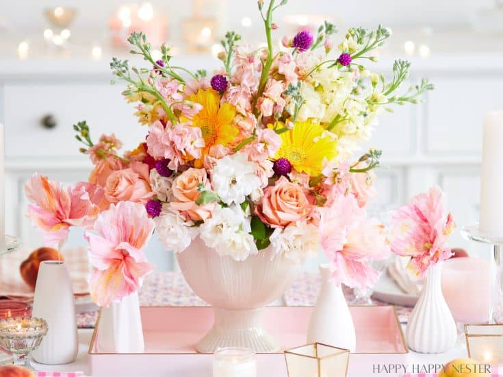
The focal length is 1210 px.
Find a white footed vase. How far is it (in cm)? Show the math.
Pixel: (237, 293)
Opposite edges: (200, 238), (271, 351)
Span in pixels = √((271 − 200)² + (351 − 238)²) = 133 px
True span ≈ 19.2 cm
Distance from the camera = focal length × true span / span in pixels = 1210 × 19.2 / 133 = 174.7 cm
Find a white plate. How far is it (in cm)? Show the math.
Pixel: (392, 293)
Opposite edges: (376, 284), (415, 304)
Span in pixels = √((415 − 376)² + (304 − 284)²) = 44 px
True span ≈ 7.9 cm
Distance from the camera = focal length × true span / span in pixels = 1210 × 7.9 / 44 = 217.2 cm
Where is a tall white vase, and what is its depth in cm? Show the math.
Pixel: (56, 314)
Opposite edges: (52, 260), (59, 363)
Span in pixels = √((59 − 52)² + (363 − 260)²) = 103 px
True span ≈ 15.2 cm
Distance from the camera = focal length × true span / span in pixels = 1210 × 15.2 / 103 = 178.6 cm
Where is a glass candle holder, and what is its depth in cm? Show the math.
Pixel: (467, 289)
Opposite edges: (462, 257), (473, 323)
Span in pixels = √((473 − 462)² + (323 − 257)²) = 67 px
True span ≈ 11.0 cm
Distance from the camera = focal length × true span / span in pixels = 1210 × 11.0 / 67 = 198.7 cm
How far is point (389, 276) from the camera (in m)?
2.298
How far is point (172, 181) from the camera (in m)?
1.702
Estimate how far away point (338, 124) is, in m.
1.734
